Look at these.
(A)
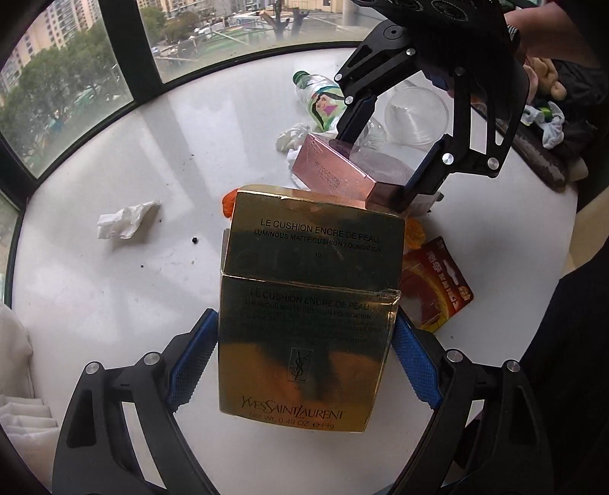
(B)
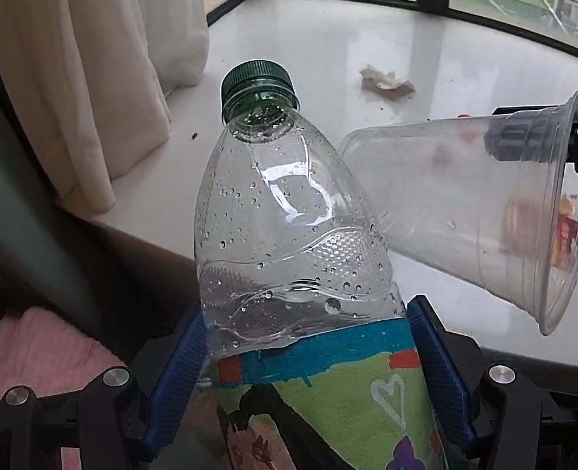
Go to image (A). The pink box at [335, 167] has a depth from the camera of 0.123 m.
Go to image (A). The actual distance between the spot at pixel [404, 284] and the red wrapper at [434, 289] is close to 0.035 m.
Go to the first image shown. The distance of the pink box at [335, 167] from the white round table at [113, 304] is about 0.267 m.
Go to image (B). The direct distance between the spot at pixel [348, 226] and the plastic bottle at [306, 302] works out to 0.026 m.
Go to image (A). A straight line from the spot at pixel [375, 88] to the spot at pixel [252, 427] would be 0.284 m long.
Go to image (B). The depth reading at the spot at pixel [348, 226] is 0.101 m.
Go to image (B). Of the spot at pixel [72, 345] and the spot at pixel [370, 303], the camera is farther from the spot at pixel [72, 345].
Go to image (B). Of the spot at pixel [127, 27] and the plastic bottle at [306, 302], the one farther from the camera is the spot at pixel [127, 27].
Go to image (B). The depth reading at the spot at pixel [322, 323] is 0.084 m.
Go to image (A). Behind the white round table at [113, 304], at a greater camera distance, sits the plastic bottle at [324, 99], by 0.060 m.
